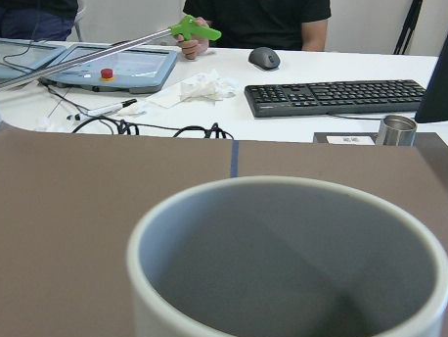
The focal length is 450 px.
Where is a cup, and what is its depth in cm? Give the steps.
Pixel: (397, 129)
Edges: (379, 129), (414, 131)
Span in pixels = √((414 − 379)² + (131 − 129)²) = 35 px
Physical span ≈ 5.4 cm
Distance = focal length × physical span / span in pixels = 450 × 5.4 / 35 = 69.4 cm
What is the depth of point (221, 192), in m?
0.179
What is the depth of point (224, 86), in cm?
109.6
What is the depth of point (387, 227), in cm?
16.0
